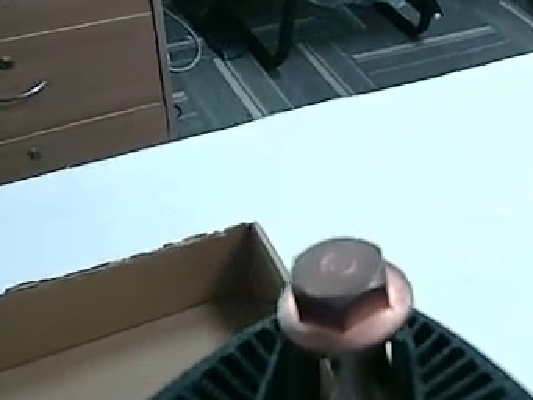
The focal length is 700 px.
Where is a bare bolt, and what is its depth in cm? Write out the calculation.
Pixel: (338, 277)
Endpoints: (291, 290), (384, 280)
Apparent size = sqrt((384 - 291)**2 + (290 - 280)**2) = 94 px
Real size ~ 1.5 cm
Distance from the camera = focal length * real size / apparent size = 700 * 1.5 / 94 = 11.2 cm
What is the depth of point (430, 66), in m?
2.203
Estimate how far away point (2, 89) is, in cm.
145.7
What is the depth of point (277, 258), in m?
0.371
